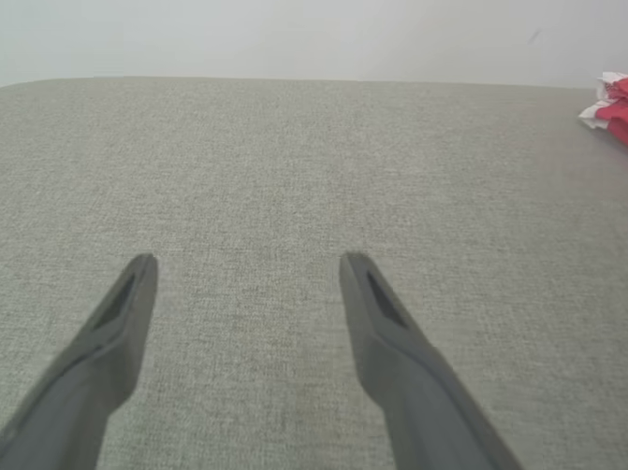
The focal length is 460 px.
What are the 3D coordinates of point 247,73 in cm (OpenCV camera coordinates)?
(-8.4, -20.7, 58.4)

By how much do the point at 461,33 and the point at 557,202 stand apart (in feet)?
1.267

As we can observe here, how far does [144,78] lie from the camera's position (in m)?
0.405

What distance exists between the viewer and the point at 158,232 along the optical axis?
0.222 metres

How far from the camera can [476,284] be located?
0.210m

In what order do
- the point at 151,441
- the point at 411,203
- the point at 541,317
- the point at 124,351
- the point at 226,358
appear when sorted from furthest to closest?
the point at 411,203 > the point at 541,317 > the point at 226,358 > the point at 151,441 > the point at 124,351

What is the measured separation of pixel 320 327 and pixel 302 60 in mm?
470

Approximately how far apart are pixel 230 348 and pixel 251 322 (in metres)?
0.015

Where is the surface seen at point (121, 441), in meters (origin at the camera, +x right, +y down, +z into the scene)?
(-0.066, 0.072, 0.147)

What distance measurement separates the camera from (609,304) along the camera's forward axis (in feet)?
0.687

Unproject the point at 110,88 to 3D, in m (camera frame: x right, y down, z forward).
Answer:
(-0.177, -0.130, 0.383)

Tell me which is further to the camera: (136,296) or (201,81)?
(201,81)

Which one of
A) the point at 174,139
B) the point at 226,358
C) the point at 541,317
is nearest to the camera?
the point at 226,358

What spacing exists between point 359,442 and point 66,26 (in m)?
0.605

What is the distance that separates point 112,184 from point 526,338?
22.2cm

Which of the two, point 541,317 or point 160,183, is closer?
point 541,317

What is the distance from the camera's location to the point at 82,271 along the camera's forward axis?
0.658 ft

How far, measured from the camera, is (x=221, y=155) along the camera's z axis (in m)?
0.282

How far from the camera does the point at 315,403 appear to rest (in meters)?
0.165

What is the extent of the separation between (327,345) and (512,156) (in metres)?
0.187

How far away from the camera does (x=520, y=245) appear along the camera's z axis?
0.763 ft

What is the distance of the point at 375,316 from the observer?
93mm

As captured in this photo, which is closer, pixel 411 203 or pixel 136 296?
pixel 136 296
